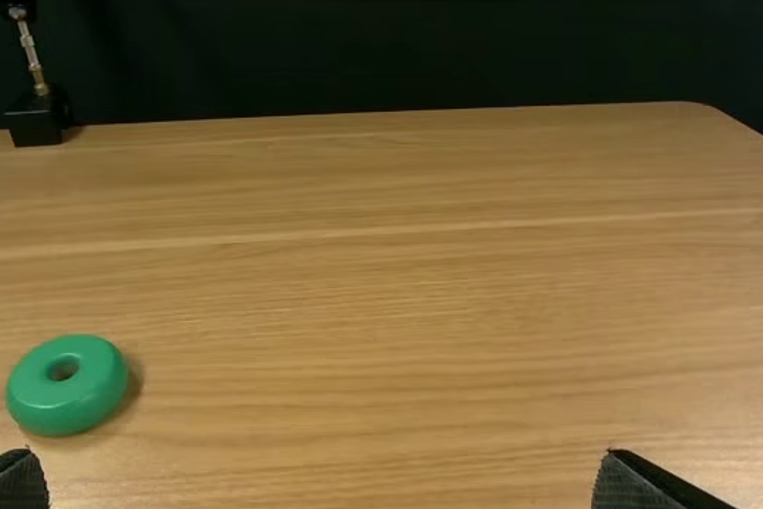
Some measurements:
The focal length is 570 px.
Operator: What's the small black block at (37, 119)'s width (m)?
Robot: about 0.064 m
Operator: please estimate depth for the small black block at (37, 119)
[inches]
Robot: about 21.4 in
